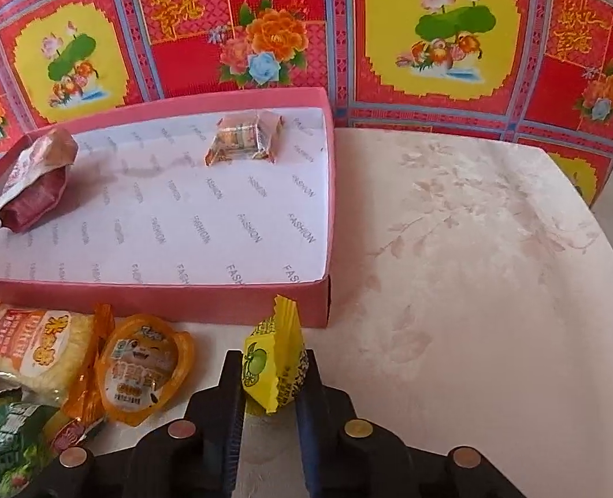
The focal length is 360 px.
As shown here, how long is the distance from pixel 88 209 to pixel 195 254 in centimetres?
9.9

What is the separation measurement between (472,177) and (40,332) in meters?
0.25

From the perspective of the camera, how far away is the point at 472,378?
0.12 metres

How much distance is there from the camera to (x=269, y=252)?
172 millimetres

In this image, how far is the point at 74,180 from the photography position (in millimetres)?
230

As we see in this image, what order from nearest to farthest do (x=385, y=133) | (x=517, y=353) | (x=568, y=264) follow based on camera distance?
(x=517, y=353), (x=568, y=264), (x=385, y=133)

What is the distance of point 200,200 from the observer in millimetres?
201

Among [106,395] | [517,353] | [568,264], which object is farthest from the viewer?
[568,264]

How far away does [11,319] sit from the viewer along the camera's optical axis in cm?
12.3

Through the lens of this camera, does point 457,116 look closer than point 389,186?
No

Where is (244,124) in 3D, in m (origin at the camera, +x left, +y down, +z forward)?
(0.039, -0.081, 0.218)

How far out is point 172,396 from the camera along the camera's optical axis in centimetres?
12.2

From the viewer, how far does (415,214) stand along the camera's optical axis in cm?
18.7

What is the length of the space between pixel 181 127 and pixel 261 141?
0.276 feet

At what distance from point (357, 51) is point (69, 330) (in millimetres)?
242

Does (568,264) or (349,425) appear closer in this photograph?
(349,425)

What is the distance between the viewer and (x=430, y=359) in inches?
5.15

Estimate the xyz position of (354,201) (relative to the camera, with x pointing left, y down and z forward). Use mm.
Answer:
(-27, -26, 197)

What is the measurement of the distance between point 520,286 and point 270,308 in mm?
119

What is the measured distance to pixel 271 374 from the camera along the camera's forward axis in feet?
0.29

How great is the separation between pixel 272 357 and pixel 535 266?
145mm

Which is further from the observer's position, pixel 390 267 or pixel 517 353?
pixel 390 267

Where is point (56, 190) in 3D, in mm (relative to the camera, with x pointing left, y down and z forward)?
(164, -42, 190)
